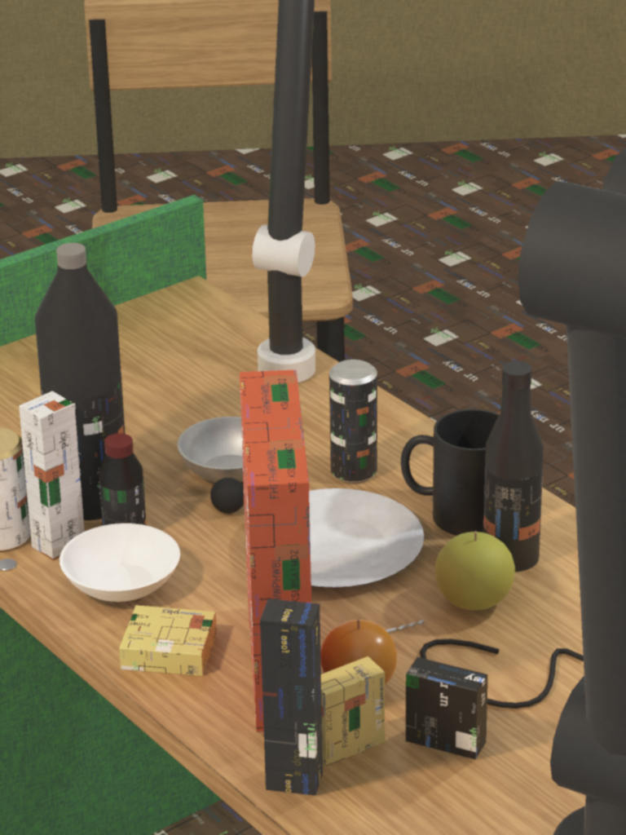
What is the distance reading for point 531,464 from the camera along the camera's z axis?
2468 mm

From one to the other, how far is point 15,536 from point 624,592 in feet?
2.94

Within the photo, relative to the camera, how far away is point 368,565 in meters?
2.54

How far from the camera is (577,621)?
2452 mm

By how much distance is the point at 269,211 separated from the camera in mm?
2799

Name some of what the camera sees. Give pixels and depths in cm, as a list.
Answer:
- box (292,695): 216.6 cm
- bottle (121,483): 254.4 cm

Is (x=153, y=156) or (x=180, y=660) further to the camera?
(x=153, y=156)

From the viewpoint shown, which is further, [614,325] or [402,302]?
[402,302]

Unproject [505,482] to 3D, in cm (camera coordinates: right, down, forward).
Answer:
(19.9, 6.7, 247.5)

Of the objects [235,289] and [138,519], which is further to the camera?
[235,289]

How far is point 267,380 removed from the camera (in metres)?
2.32

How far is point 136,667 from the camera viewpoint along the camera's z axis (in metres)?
2.39

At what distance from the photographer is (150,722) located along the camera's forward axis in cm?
233.4

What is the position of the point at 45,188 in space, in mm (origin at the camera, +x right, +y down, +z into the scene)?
(-608, -519, 5431)

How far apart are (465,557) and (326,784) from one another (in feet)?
1.03

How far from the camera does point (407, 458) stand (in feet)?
8.54

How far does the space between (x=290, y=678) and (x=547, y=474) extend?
7.344ft

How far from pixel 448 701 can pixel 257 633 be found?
19.1 centimetres
